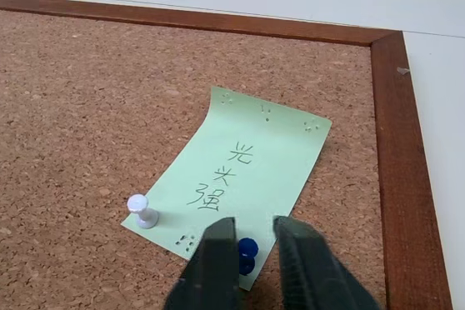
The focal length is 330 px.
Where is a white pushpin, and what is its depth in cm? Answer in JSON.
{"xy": [140, 209], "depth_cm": 10.4}
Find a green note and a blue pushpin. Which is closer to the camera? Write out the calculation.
Green note: at (242, 177), depth: about 12.6 cm
Blue pushpin: at (247, 247), depth: about 9.6 cm
Compare the depths: 9.6 < 12.6
Answer: blue pushpin
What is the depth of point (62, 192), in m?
0.12
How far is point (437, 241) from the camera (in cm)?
10.7
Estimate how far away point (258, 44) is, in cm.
18.4
